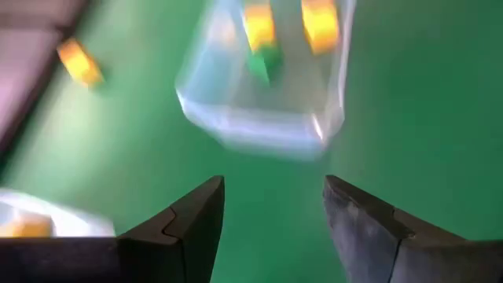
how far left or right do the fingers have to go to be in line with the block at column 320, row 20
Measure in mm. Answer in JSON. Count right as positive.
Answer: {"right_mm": 63}
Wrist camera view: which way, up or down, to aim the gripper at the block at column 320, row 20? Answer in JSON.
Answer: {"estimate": "up"}
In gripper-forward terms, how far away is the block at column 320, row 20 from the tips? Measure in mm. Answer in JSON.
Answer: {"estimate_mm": 212}
